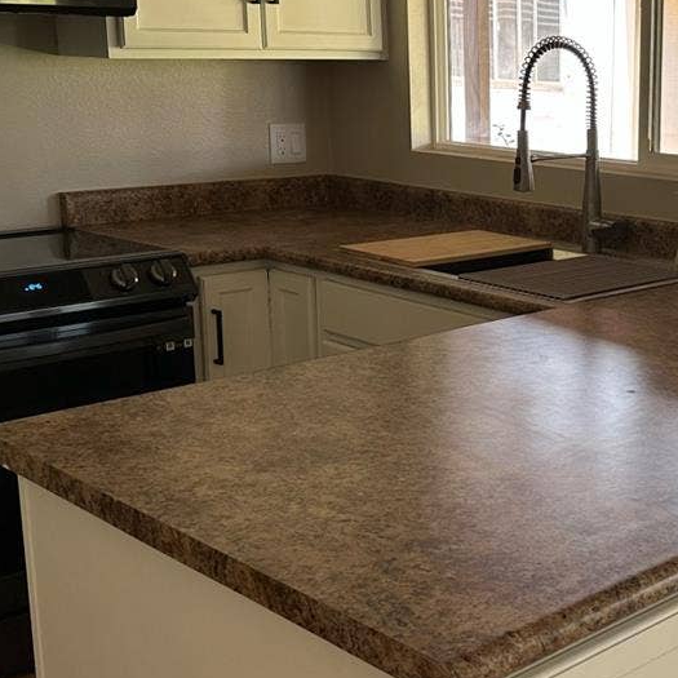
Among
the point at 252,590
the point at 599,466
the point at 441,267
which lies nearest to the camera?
the point at 252,590

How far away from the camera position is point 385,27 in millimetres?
3624

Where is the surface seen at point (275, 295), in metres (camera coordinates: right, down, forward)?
(-0.16, -0.11, 3.17)

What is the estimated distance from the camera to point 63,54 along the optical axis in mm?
3281

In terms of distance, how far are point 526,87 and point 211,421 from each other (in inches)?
61.8

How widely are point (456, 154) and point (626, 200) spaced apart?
0.68 meters

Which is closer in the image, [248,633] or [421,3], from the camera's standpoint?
[248,633]

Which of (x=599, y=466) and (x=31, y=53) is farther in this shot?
(x=31, y=53)

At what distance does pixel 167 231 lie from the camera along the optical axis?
3360 mm

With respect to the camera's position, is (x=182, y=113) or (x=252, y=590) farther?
(x=182, y=113)

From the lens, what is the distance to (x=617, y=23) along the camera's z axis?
9.97 feet

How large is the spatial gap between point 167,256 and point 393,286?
0.53 m

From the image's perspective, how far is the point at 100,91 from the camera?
341 cm

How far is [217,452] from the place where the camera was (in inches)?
62.0

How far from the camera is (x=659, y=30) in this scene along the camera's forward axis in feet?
9.57

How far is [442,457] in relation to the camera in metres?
1.53

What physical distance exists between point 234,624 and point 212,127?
2.51 meters

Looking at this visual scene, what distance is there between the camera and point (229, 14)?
10.8ft

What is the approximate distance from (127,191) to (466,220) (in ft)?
3.16

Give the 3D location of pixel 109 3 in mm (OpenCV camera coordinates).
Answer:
(-551, -809, 2974)

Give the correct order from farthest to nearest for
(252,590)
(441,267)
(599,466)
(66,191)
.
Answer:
1. (66,191)
2. (441,267)
3. (599,466)
4. (252,590)

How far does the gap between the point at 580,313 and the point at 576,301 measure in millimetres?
114

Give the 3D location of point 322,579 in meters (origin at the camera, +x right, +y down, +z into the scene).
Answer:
(-0.02, 0.23, 1.19)
